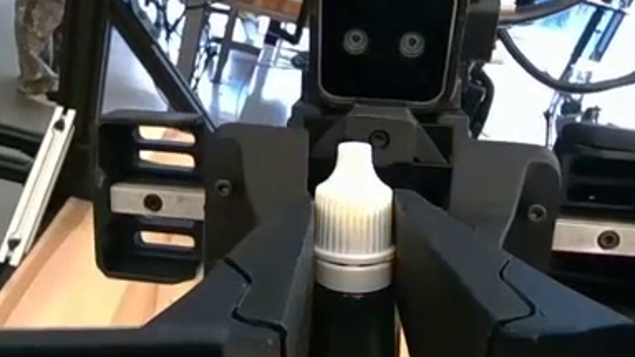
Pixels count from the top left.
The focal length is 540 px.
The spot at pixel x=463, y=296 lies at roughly 7cm from the camera.
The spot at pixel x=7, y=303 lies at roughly 46cm from the camera.
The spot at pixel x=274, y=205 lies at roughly 14cm from the camera.
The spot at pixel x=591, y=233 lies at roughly 16cm from the camera.
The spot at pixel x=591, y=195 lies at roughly 16cm from the camera.
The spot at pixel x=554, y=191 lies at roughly 14cm from the camera.
